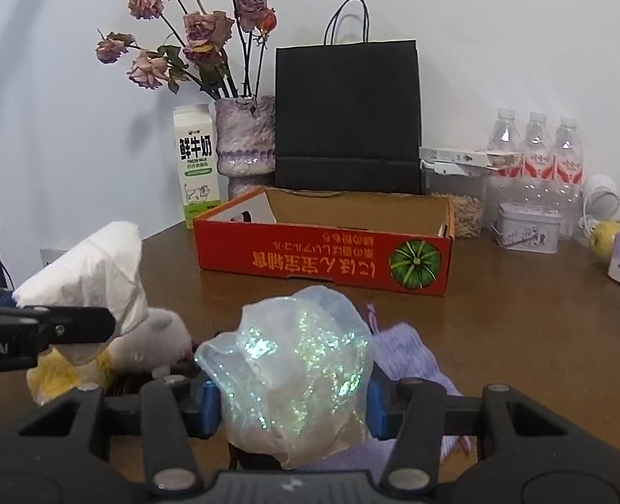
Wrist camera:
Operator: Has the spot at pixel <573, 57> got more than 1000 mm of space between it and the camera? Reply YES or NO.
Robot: NO
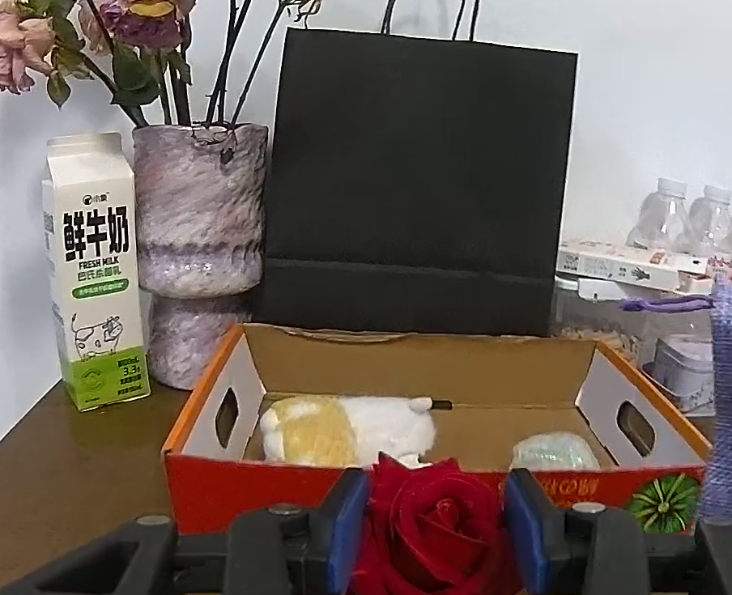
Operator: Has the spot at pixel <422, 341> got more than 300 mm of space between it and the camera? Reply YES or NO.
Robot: YES
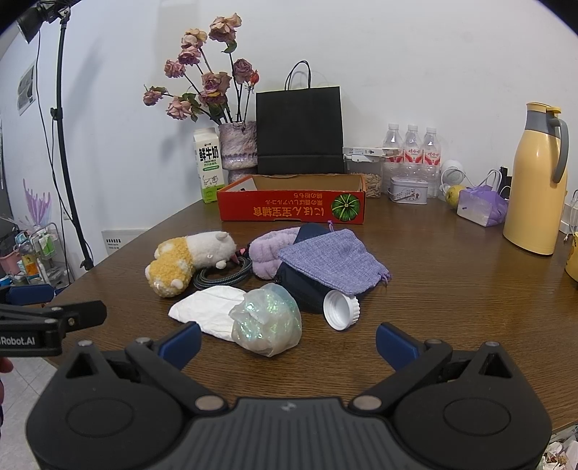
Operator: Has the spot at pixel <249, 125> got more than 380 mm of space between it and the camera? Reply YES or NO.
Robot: YES
